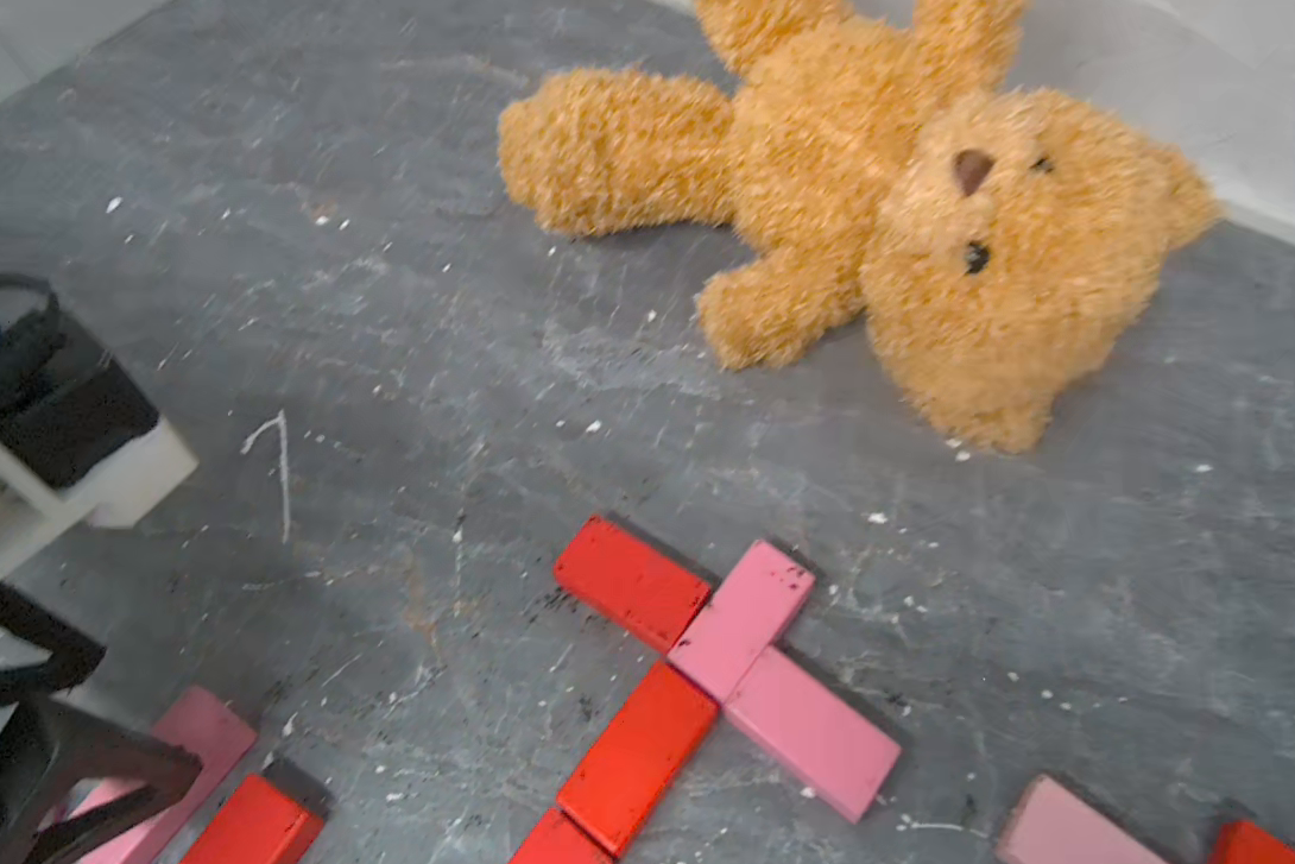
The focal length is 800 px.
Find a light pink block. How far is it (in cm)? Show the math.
Pixel: (827, 743)
Edges: (744, 679), (879, 786)
Apparent size = sqrt((879 - 744)**2 + (786 - 679)**2) = 172 px
Actual size ~ 5.9 cm
Distance from the camera = focal length * actual size / apparent size = 800 * 5.9 / 172 = 27.4 cm
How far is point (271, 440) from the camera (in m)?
0.379
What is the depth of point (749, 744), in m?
0.303
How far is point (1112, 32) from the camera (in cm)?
44.0
